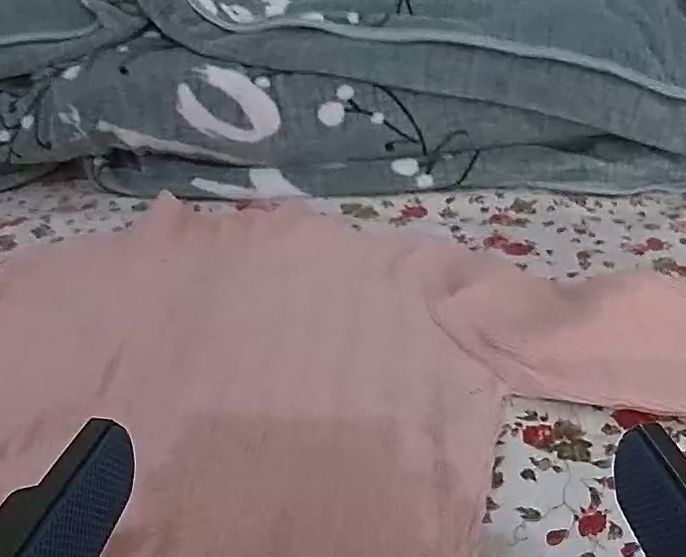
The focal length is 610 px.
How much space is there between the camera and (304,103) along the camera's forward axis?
1.695 feet

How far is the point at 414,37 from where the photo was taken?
49.6cm

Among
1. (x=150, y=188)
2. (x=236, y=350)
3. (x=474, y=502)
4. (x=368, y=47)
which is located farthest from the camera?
(x=150, y=188)

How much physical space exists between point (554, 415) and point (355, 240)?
222 millimetres

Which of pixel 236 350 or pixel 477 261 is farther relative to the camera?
pixel 477 261

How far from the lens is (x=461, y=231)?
18.75 inches

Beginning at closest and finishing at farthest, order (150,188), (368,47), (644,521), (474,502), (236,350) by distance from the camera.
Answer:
(644,521) < (474,502) < (236,350) < (368,47) < (150,188)

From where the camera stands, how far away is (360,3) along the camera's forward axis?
0.549 metres

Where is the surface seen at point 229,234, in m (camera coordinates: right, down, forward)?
(-0.089, -0.034, 0.473)

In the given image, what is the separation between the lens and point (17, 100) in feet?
1.769

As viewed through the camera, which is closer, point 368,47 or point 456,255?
point 456,255

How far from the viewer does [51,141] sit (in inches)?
21.31

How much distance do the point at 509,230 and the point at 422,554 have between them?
0.307 m

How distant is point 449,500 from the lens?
254mm

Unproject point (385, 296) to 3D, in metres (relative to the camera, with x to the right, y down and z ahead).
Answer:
(0.028, 0.012, 0.401)

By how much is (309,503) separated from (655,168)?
0.446 meters

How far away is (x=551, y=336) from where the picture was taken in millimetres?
332

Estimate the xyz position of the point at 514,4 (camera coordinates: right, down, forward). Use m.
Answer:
(0.156, -0.252, 0.508)

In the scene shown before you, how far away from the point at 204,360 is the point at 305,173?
23.7cm

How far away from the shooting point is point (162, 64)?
52.1 cm

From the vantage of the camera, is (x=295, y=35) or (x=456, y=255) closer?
(x=456, y=255)

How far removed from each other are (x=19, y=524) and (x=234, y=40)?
0.520m

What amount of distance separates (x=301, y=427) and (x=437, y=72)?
33.0cm
